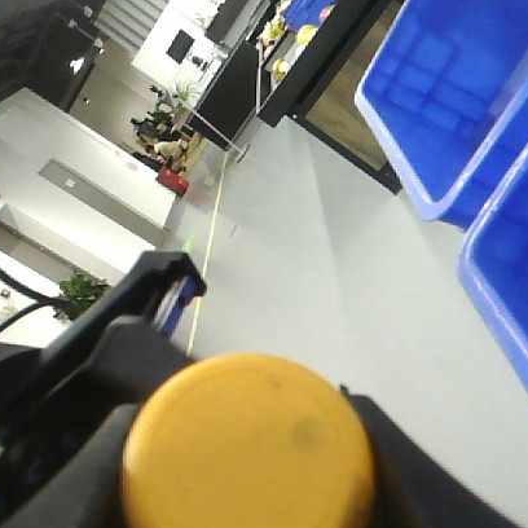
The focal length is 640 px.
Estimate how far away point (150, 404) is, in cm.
9.7
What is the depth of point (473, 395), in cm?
161.3
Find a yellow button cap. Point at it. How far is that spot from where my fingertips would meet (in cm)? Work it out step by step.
Where the fingertips would meet: pixel (247, 447), depth ≈ 11.7 cm
Yellow button cap: pixel (249, 475), depth ≈ 8.9 cm
Forward = object depth − fingertip depth = 8.9 − 11.7 = -2.8 cm
Right of the fingertips ≈ -0.1 cm
Down from the fingertips ≈ -0.4 cm
Distance = √(forward² + right² + down²) = √((-2.8)² + (-0.1)² + (-0.4)²) = 2.8 cm
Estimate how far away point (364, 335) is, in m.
2.319
